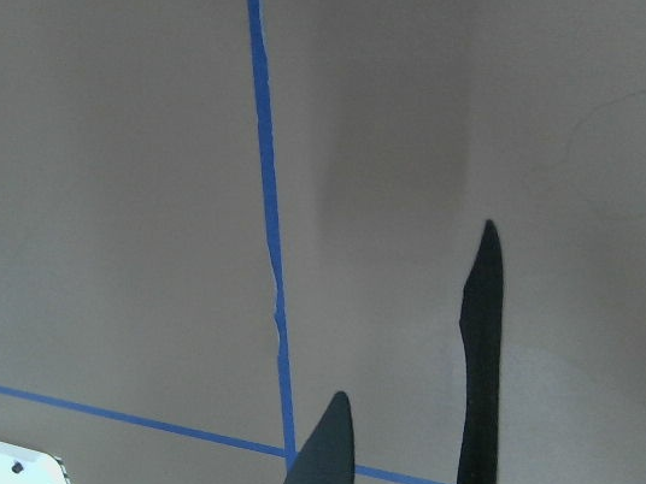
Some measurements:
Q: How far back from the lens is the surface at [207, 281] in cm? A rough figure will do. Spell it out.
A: forty-two centimetres
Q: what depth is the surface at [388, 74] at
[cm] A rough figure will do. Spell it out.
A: thirty-two centimetres
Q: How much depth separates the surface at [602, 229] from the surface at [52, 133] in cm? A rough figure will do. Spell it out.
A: eight centimetres
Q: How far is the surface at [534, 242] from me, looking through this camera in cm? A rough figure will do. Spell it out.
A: thirty-three centimetres
